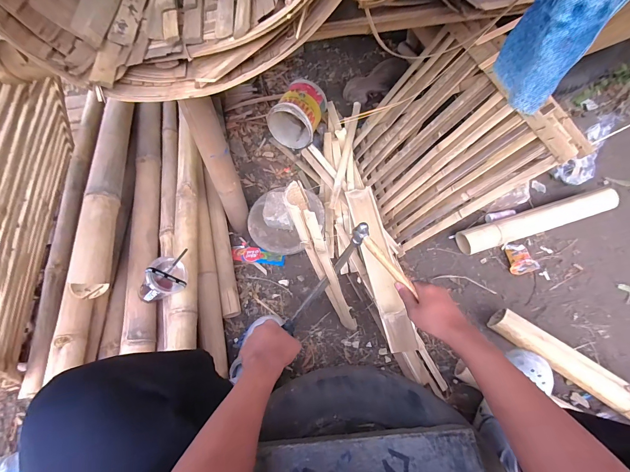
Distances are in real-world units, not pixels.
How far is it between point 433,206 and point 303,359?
0.569 metres

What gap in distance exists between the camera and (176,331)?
68.8 centimetres

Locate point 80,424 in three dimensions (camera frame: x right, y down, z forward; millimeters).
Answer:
(-264, 213, 337)

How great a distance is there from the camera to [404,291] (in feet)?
1.765

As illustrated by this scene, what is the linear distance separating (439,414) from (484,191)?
52.3 centimetres

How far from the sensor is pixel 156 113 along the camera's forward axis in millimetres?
1044

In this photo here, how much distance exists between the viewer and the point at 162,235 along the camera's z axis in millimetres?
857

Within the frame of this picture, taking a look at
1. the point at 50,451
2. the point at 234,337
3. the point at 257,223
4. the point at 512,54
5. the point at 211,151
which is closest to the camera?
the point at 512,54

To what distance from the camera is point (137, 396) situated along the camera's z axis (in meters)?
0.379

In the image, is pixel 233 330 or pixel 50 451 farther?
pixel 233 330

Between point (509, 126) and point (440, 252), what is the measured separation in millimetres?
405

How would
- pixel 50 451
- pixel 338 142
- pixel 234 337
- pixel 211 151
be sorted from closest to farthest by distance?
pixel 50 451, pixel 211 151, pixel 234 337, pixel 338 142

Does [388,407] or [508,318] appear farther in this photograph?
[508,318]

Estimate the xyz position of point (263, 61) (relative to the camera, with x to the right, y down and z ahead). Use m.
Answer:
(-0.069, -0.234, 0.400)

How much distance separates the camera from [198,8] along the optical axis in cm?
44.0

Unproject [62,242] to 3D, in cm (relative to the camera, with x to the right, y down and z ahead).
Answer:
(-72.7, 2.0, 86.1)

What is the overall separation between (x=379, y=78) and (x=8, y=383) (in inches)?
55.30

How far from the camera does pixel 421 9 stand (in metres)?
0.479

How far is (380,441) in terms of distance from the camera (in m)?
0.497

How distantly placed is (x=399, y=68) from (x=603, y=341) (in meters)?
1.076

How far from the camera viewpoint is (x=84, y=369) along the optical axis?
36.9 centimetres

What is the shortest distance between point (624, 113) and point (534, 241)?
2.239ft

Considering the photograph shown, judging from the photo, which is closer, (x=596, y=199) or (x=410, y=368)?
(x=410, y=368)
